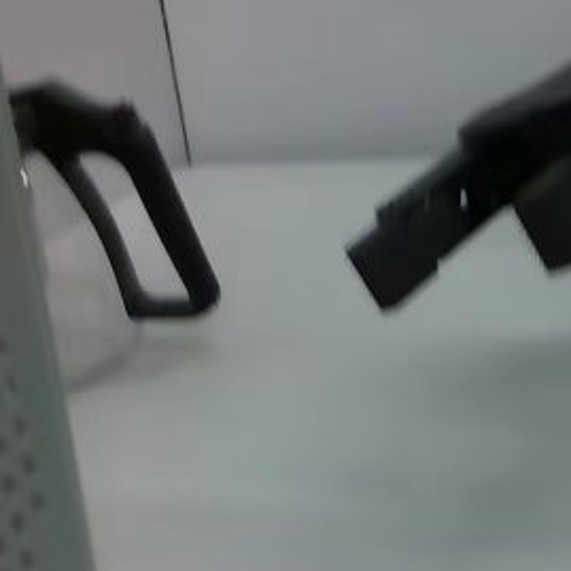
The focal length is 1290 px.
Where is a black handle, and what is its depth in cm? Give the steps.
Position in the image: (60, 124)
Edges: (50, 84), (198, 314)
Size in the image = sqrt((198 - 50)^2 + (314 - 84)^2) = 274 px
Actual size: about 10.5 cm
Depth = focal length * actual size / size in the image = 1290 * 10.5 / 274 = 49.4 cm
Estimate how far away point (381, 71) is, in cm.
85.0
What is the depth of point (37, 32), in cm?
75.0
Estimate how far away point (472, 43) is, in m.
0.83
